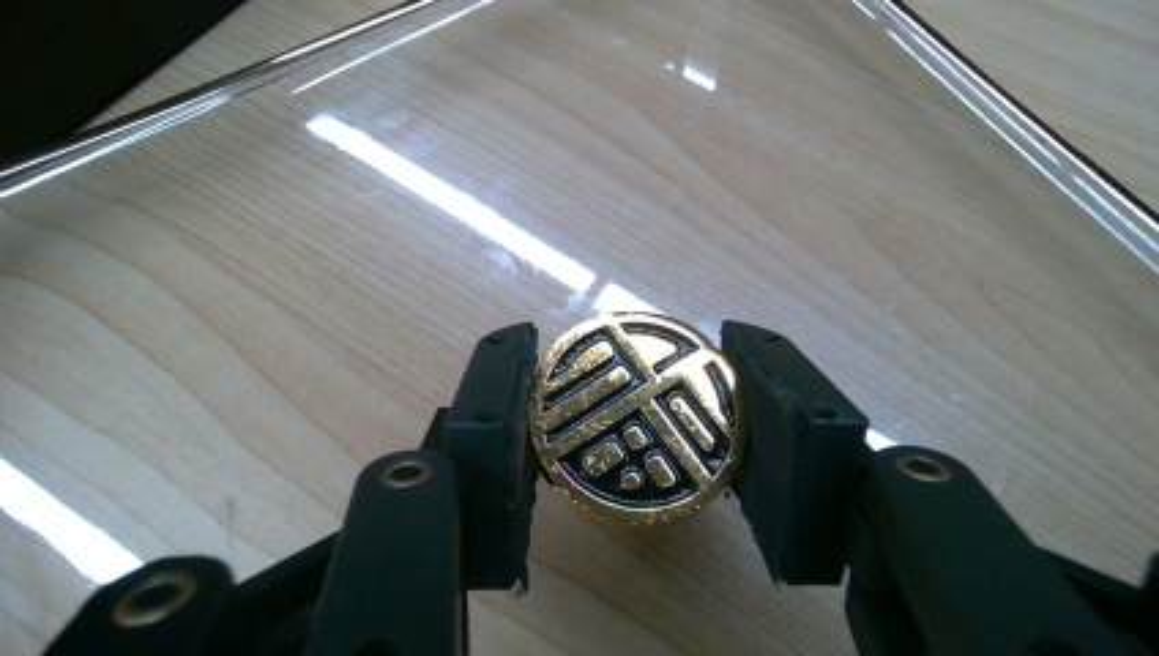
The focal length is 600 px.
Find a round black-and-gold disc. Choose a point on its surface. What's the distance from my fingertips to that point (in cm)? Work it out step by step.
Where the fingertips would meet: at (625, 362), depth ≈ 11.2 cm
Round black-and-gold disc: at (638, 441), depth ≈ 8.7 cm
Ahead = object depth - fingertip depth = 8.7 - 11.2 = -2.5 cm
Right of the fingertips ≈ 0.0 cm
Down from the fingertips ≈ 1.0 cm
Straight-line distance = sqrt(ahead^2 + right^2 + down^2) = sqrt((-2.5)^2 + 0.0^2 + 1.0^2) = 2.7 cm
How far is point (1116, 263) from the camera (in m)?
0.143
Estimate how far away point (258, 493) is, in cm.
12.2
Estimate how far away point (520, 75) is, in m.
0.166
